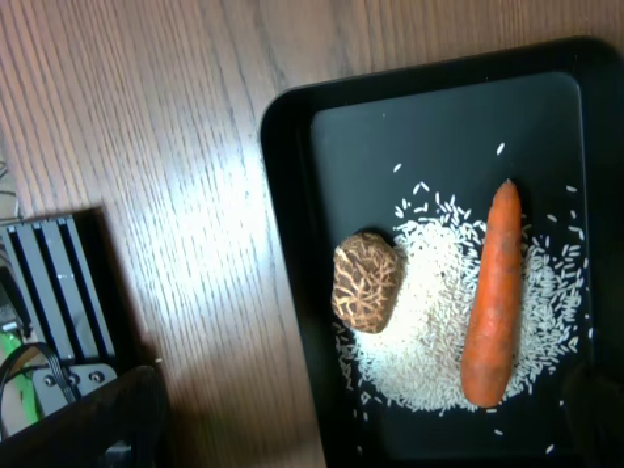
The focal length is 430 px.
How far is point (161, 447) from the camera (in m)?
0.33
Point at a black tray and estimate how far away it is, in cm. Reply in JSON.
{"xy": [540, 97], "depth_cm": 23.9}
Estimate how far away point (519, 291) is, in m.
0.25
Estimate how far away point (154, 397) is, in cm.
9.0
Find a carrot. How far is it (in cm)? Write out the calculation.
Position in the image: (488, 342)
Edges: (481, 407), (509, 180)
Span in the image = √((509 − 481)² + (407 − 180)²) = 229 px
True span ≈ 13.8 cm
Distance from the camera = focal length × true span / span in the image = 430 × 13.8 / 229 = 25.9 cm
